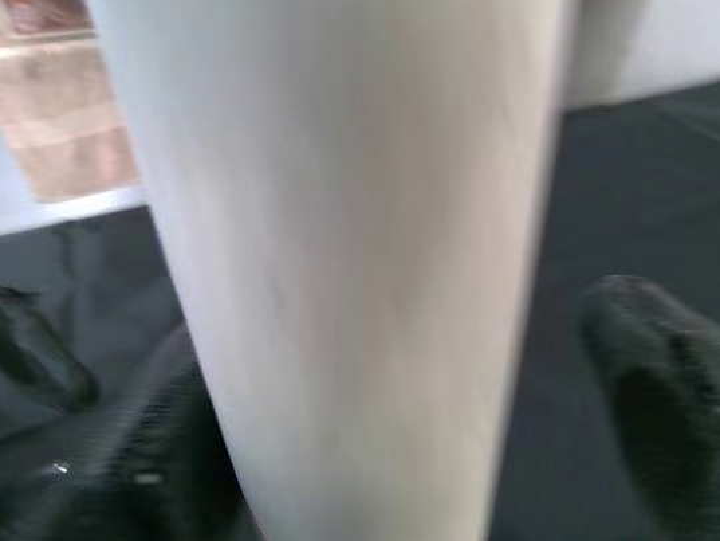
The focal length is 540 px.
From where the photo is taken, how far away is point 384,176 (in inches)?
1.87

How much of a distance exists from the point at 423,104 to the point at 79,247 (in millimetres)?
392

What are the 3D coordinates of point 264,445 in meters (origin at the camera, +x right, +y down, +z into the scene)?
(-0.011, 0.020, 0.062)

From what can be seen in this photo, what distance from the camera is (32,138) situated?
2.117 feet

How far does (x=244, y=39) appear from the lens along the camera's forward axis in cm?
4.4

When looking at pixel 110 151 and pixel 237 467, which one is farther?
pixel 110 151

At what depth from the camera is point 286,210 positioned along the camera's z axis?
51mm

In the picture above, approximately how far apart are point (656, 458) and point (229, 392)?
0.053 meters

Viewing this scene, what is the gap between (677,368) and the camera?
2.63 inches

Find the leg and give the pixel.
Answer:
(345, 240)

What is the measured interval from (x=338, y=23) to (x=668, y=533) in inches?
2.75

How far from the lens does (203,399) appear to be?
6.8 cm

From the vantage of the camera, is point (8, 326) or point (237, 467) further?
point (8, 326)

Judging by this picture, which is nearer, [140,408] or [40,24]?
[140,408]

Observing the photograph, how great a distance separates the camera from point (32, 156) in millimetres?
656

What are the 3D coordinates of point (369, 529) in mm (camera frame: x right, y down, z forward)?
(1, 31, 66)

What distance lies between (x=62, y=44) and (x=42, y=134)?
0.108 m

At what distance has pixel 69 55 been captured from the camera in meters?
0.613
